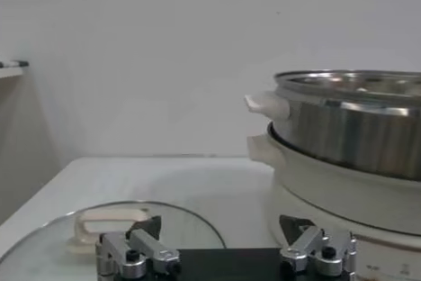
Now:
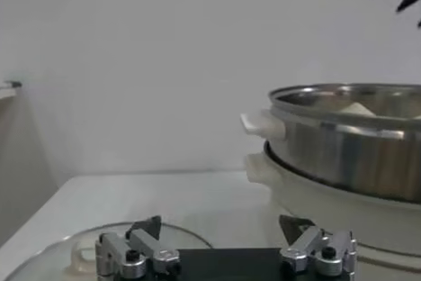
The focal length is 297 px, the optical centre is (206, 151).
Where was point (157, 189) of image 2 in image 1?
[160, 172]
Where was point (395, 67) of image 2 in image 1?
[402, 58]
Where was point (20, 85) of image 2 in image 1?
[27, 64]
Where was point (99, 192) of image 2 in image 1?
[102, 172]
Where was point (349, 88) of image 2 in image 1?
[355, 75]
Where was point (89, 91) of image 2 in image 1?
[95, 72]
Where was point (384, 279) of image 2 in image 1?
[382, 257]
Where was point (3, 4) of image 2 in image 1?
out of view
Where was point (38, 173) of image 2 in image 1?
[42, 153]
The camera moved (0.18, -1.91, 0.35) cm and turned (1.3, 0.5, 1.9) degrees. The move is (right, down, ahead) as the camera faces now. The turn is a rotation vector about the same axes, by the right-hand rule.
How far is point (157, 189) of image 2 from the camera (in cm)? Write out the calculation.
Match in image 1: (160, 172)
Lens distortion: small
With the camera's turn undone = (160, 172) rotated by (-1.3, -0.5, -1.9) degrees = (158, 180)
Disparity in y = 180 - 189 = -9 px, too small to triangulate
Estimated depth ≈ 62.0 cm
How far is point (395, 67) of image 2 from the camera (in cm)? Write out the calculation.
Match in image 1: (402, 58)
Lens distortion: small
With the camera's turn undone = (402, 58) rotated by (-1.3, -0.5, -1.9) degrees = (394, 60)
Disparity in y = 60 - 67 = -7 px, too small to triangulate
Estimated depth ≈ 64.7 cm
